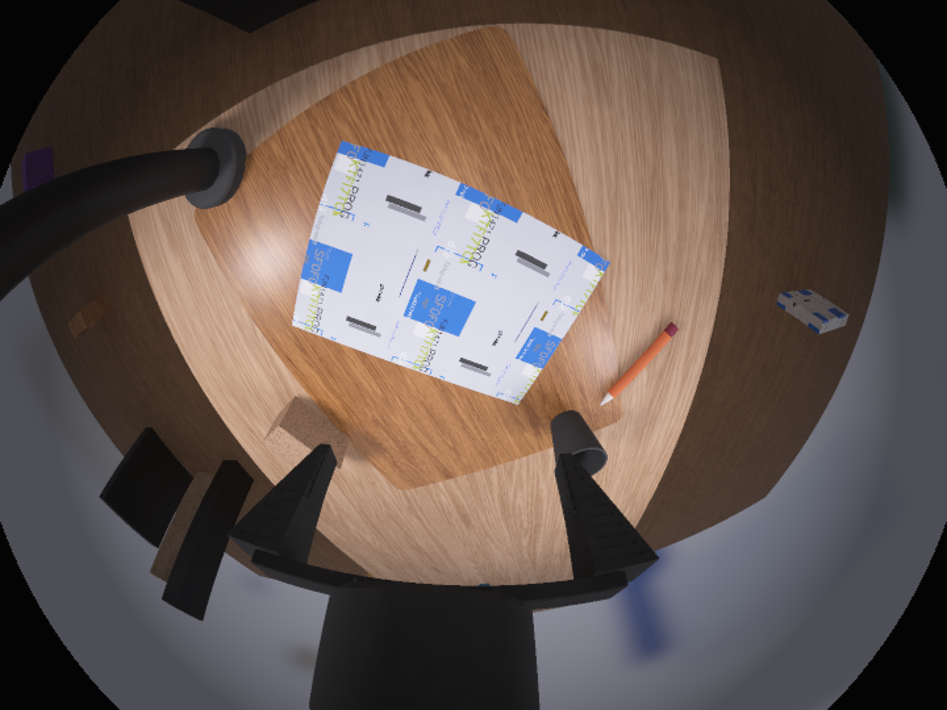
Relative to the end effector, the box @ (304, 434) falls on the left.
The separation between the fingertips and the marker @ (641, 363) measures 331 millimeters.
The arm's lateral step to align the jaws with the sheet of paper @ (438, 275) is 22 millimeters left.
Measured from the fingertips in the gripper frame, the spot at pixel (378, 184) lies 76 millimeters left, 108 millimeters up and 213 millimeters forward.
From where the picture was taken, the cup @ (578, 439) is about 356 millimeters away.
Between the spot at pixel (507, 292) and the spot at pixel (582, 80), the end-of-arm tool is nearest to the spot at pixel (507, 292).
